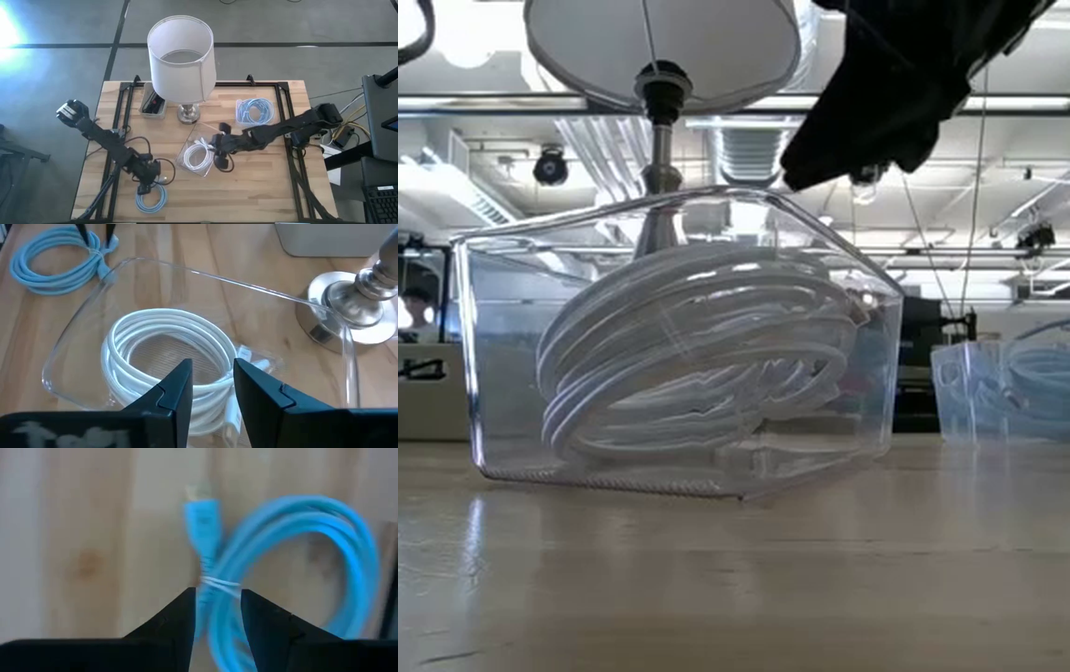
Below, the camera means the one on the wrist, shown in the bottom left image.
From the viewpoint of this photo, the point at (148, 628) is 6.4 cm away.
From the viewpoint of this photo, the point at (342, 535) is 13.8 cm away.
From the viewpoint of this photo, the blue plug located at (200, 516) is 12.1 cm away.
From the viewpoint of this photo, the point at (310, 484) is 16.1 cm away.
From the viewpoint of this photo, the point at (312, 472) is 16.0 cm away.
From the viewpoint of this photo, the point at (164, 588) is 13.1 cm away.
